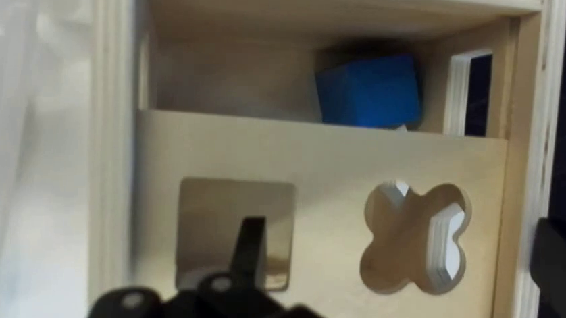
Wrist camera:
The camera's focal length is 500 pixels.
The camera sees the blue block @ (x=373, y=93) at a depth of 0.215 m.
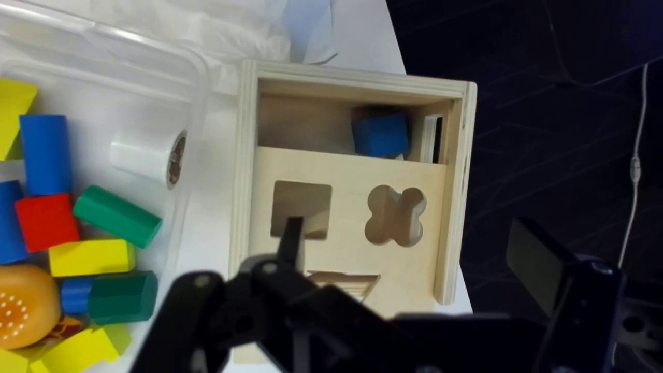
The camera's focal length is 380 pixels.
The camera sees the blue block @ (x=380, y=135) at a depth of 0.290 m.
